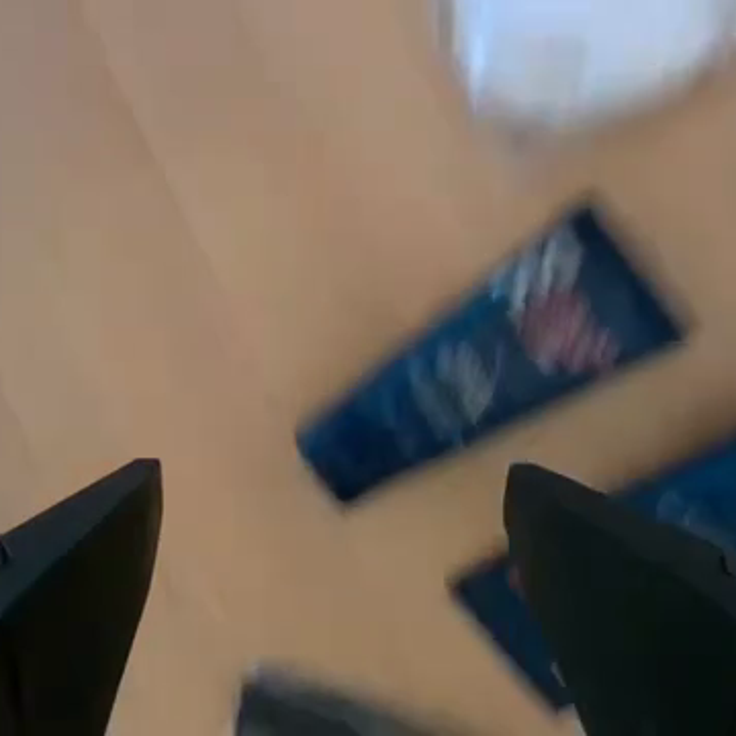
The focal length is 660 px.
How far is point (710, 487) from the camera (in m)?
0.159
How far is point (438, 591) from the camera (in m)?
0.199
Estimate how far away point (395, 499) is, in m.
0.202
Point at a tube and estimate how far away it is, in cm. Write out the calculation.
Pixel: (491, 377)
Opposite edges: (329, 490), (635, 268)
Apparent size = sqrt((635 - 329)^2 + (490 - 268)^2) = 378 px
True size ≈ 10.1 cm
Distance = focal length * true size / apparent size = 660 * 10.1 / 378 = 17.6 cm
